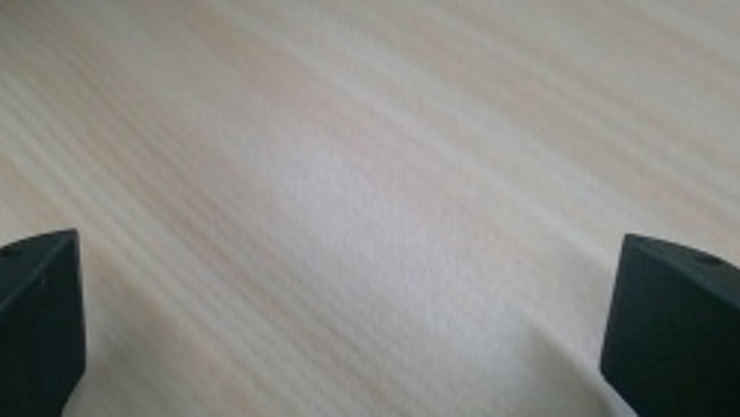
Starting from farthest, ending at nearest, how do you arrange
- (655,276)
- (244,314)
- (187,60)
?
(187,60)
(244,314)
(655,276)

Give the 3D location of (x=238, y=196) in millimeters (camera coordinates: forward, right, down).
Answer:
(118, -25, -2)

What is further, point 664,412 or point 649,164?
point 649,164

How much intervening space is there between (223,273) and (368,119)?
0.044 m

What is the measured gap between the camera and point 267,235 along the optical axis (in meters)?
0.115

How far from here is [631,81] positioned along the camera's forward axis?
146 millimetres

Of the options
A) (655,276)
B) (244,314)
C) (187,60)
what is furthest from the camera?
(187,60)

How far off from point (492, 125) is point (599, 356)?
0.159 ft

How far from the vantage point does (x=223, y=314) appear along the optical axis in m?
0.106

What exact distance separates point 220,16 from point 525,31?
0.068m

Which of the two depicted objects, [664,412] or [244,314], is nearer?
[664,412]

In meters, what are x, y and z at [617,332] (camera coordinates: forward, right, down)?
(0.099, 0.035, 0.018)

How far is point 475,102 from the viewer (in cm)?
13.7

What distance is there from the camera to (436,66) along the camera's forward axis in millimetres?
141

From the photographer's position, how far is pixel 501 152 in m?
0.131

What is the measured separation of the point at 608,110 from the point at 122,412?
111 millimetres

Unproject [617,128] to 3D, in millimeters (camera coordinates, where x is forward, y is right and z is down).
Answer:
(138, 49, -16)

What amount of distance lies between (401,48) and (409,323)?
63 millimetres

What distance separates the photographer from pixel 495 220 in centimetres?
12.3

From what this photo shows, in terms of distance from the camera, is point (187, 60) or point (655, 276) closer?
point (655, 276)

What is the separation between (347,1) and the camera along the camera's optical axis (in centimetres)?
14.7

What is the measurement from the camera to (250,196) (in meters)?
0.118

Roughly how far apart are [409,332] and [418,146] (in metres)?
0.039
